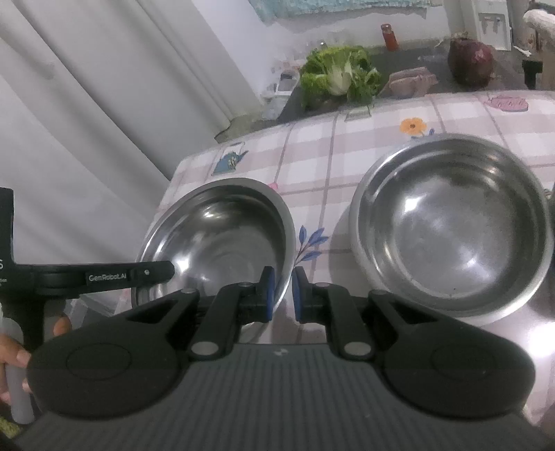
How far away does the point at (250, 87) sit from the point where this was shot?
Roughly 1.516 metres from the viewpoint.
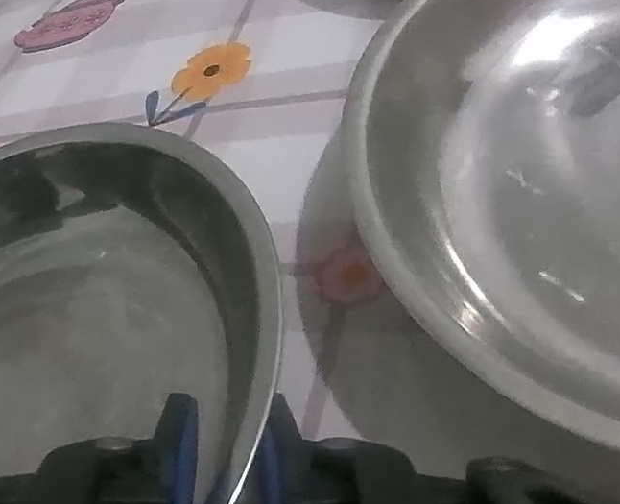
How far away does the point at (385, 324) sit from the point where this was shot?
Roughly 0.185 metres from the viewpoint.
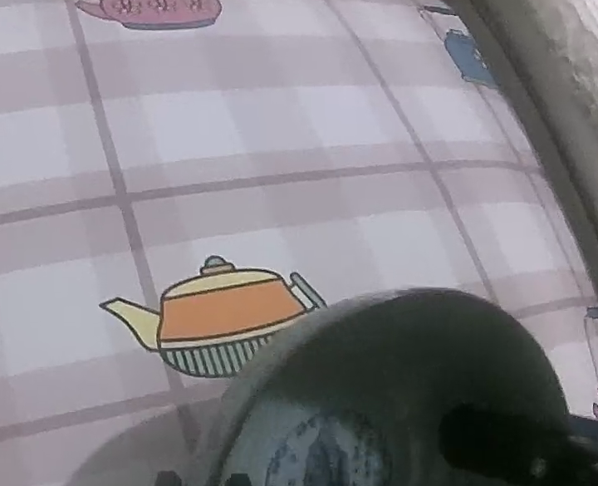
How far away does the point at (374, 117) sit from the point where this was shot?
Roughly 0.303 metres from the viewpoint.
